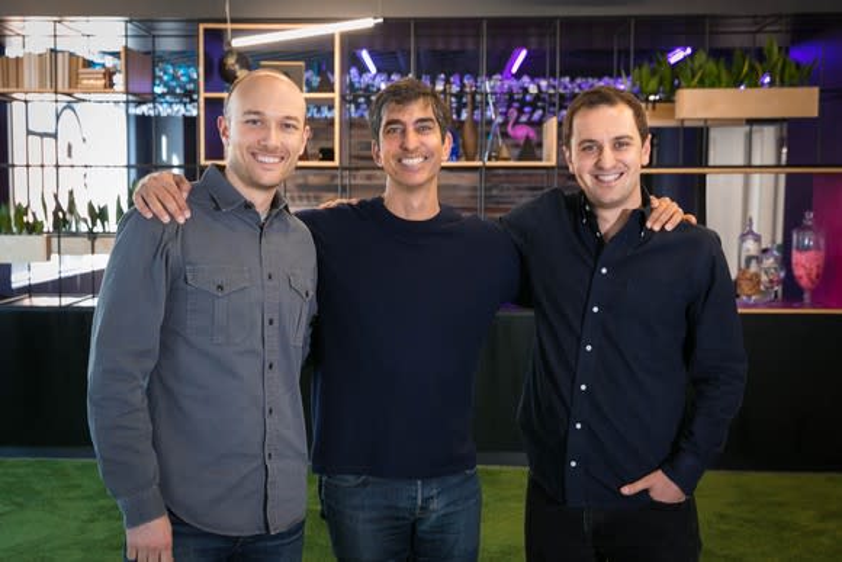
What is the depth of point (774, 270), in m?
4.95
